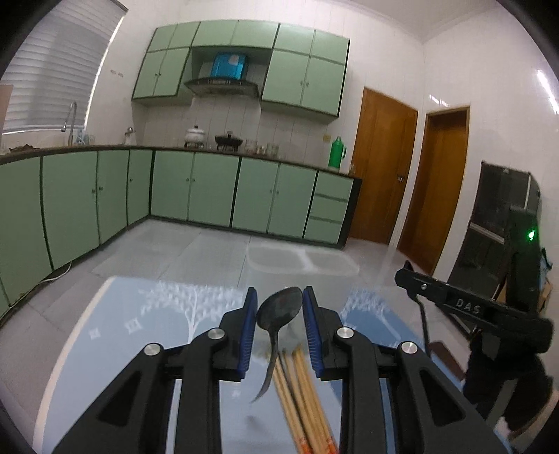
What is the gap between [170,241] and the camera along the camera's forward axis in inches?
65.76

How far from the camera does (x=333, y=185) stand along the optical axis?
2007 millimetres

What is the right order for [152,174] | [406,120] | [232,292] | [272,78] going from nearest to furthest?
[232,292]
[272,78]
[152,174]
[406,120]

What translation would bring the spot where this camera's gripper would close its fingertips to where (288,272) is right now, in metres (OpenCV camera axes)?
(0.010, 0.006, 0.112)

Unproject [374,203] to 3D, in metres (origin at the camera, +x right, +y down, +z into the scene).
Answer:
(1.272, -0.458, 2.655)

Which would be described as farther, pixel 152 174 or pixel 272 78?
pixel 152 174

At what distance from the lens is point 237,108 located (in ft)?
7.198

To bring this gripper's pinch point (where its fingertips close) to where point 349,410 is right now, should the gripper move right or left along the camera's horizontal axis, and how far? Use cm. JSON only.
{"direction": "right", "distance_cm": 1.9}

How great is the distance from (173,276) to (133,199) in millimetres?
1027

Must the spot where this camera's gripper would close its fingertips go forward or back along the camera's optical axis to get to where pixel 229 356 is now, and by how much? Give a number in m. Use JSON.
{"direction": "back", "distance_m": 0.062}

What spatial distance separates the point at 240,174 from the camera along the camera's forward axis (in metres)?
1.950

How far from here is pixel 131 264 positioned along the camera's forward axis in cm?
120.7

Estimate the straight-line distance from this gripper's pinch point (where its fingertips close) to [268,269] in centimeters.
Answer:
11.2

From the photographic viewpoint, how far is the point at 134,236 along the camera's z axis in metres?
1.590

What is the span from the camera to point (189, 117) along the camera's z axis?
2.185m

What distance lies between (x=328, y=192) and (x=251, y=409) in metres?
2.024

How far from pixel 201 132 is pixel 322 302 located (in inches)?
91.03

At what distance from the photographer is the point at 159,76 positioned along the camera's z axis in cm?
159.5

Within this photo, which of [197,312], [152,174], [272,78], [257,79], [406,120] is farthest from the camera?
[406,120]

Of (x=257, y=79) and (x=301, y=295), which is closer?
(x=301, y=295)

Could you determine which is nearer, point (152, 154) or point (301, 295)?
point (301, 295)

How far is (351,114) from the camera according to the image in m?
2.243

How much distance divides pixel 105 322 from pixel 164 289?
132 millimetres

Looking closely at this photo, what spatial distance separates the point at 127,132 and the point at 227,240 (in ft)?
5.709

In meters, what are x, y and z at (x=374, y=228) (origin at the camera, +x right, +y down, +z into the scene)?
(1.324, -0.120, 2.779)

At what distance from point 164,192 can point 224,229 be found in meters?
0.762

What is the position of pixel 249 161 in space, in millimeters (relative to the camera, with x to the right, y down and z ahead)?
(-280, -716, 1909)
